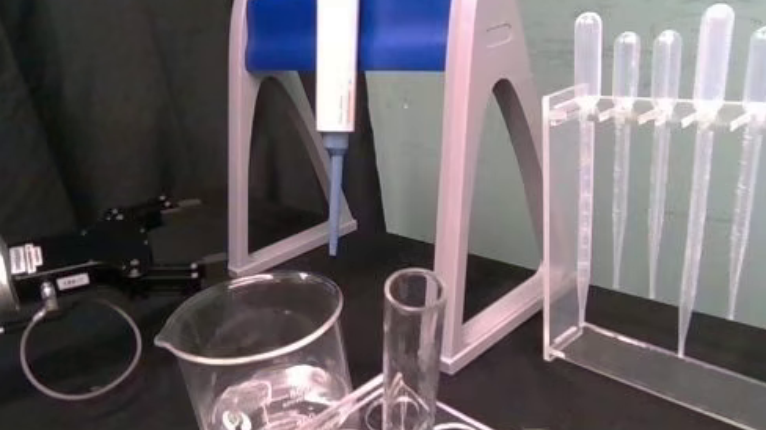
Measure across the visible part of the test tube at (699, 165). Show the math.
Real size: about 20.0 cm
Endpoints: (678, 345), (719, 4)
Apparent size = sqrt((719 - 678)^2 + (345 - 4)^2) = 343 px
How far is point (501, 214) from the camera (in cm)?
95.3
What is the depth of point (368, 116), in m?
0.986
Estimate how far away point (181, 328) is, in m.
0.330
